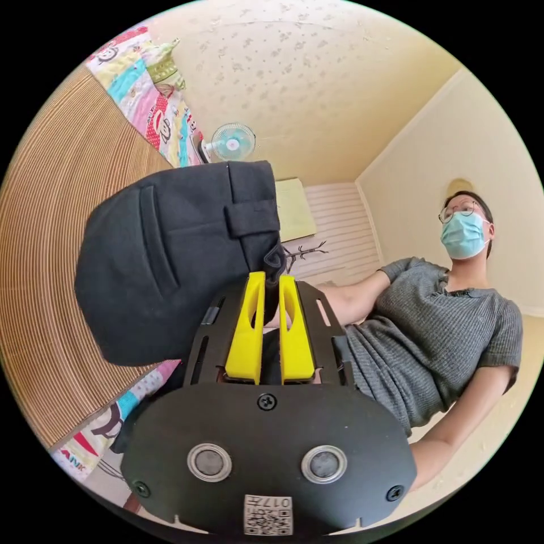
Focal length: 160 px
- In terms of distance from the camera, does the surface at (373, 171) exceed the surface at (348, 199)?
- no
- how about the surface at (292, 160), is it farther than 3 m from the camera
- no
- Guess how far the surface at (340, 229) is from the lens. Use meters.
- 2.53 m
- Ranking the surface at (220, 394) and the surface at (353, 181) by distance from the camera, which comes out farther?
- the surface at (353, 181)
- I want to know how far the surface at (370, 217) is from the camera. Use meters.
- 2.52 m
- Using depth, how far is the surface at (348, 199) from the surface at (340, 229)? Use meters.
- 0.66 m
